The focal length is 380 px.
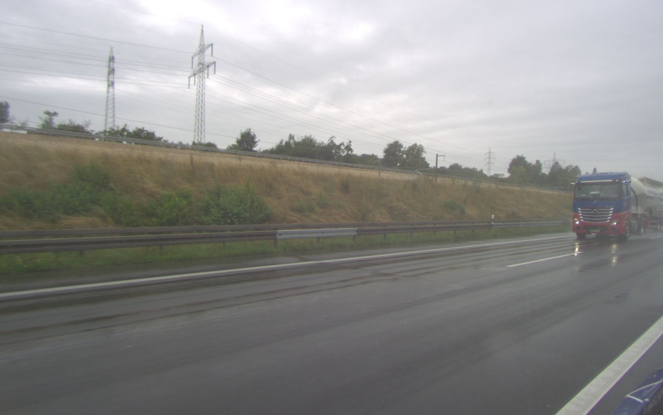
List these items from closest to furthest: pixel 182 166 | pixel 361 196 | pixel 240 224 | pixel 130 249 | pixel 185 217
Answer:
pixel 130 249
pixel 185 217
pixel 240 224
pixel 182 166
pixel 361 196

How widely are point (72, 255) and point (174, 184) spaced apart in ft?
24.4

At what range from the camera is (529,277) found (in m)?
8.20

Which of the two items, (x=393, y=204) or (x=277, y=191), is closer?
(x=277, y=191)

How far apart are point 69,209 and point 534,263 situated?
14574mm

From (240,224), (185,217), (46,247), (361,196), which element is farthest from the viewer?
(361,196)

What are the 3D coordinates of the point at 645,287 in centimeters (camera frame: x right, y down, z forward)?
(598, 147, 707)

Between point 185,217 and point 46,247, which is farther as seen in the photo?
point 185,217

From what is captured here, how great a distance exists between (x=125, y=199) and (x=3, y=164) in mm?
4539

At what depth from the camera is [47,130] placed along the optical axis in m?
56.4

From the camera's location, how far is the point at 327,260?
10535mm

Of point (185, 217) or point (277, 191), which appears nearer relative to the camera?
point (185, 217)

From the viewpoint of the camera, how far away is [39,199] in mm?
12451

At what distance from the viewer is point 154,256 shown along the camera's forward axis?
422 inches

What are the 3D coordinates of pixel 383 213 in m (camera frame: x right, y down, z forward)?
(3.18, 0.35, 22.71)

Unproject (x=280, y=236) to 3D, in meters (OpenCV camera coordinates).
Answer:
(-1.84, 1.02, 13.64)

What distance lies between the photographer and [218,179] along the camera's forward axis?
18825mm

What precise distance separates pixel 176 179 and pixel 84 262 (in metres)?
8.28

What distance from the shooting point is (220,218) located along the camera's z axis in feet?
49.4

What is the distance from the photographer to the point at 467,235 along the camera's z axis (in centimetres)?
2117

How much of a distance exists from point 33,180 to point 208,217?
20.8ft

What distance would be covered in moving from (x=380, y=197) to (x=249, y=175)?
906cm

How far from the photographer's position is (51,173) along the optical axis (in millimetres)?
14253
